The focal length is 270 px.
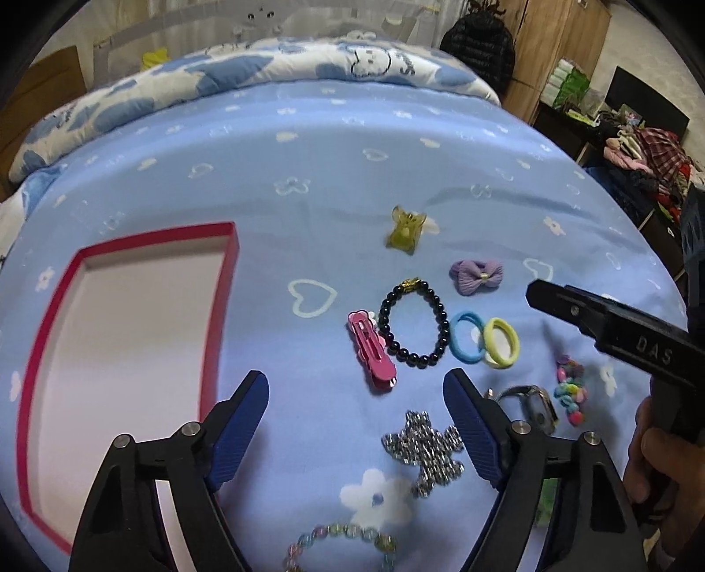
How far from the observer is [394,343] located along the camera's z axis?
183 millimetres

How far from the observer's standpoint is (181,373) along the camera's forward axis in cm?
15.3

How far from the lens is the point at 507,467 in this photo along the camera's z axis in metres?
0.058

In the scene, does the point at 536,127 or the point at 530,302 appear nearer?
the point at 530,302

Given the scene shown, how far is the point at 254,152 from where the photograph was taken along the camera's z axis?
326 mm

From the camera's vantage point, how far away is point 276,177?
0.290m

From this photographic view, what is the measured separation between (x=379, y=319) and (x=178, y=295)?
164 millimetres

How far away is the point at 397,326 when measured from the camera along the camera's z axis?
0.646ft

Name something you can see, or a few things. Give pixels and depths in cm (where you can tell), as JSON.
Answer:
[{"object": "pastel bead bracelet", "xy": [344, 539]}, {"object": "pink hair clip", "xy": [372, 352], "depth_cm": 17.4}, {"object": "yellow hair tie", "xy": [502, 343]}, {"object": "red-rimmed box", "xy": [220, 282], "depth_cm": 17.5}, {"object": "blue hair tie", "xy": [467, 337]}, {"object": "purple bow", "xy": [478, 275], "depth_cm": 21.8}]

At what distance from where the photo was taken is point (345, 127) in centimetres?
40.4

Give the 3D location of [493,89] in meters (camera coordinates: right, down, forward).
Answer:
(1.053, -1.633, 1.398)

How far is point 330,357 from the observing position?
17.7 centimetres

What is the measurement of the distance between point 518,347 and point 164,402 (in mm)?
263

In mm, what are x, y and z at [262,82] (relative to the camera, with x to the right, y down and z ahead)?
(-279, -656, 576)

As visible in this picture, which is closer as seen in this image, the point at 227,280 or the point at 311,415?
the point at 311,415

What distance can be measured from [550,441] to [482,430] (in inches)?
0.96

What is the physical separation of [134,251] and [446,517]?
1.112ft

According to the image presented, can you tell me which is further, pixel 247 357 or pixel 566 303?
pixel 247 357
